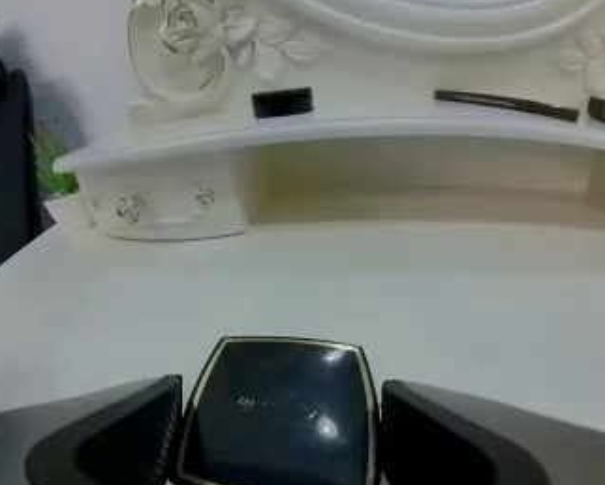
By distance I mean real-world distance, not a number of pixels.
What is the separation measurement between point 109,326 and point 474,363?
0.689ft

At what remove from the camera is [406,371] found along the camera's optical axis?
0.121 m

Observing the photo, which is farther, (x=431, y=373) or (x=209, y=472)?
(x=431, y=373)

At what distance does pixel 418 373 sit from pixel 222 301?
0.118m

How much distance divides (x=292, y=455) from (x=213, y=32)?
329 mm

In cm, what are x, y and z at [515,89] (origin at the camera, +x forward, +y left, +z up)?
(23.0, -21.6, 15.4)

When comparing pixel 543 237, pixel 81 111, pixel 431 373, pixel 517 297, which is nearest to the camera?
pixel 431 373

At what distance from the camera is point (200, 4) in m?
0.217

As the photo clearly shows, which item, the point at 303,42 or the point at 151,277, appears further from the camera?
the point at 303,42

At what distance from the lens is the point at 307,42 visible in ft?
0.793

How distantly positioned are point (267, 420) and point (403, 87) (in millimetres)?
292

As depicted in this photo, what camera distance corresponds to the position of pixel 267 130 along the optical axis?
175mm

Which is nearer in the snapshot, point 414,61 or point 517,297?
point 517,297

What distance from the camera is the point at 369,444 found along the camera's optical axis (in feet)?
0.287

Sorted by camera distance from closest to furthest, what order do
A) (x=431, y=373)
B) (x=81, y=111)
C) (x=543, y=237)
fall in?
(x=431, y=373)
(x=543, y=237)
(x=81, y=111)

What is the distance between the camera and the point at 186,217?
22.4cm

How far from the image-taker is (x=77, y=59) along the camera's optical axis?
13.41 inches

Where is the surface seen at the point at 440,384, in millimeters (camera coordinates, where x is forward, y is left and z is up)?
(113, -62, -63)

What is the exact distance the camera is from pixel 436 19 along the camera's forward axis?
201 mm

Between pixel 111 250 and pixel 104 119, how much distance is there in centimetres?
30.8

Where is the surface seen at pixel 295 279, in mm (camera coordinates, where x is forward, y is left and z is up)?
(185, 4, -24)

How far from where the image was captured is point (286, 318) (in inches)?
6.16

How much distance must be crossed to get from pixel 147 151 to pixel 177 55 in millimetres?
146
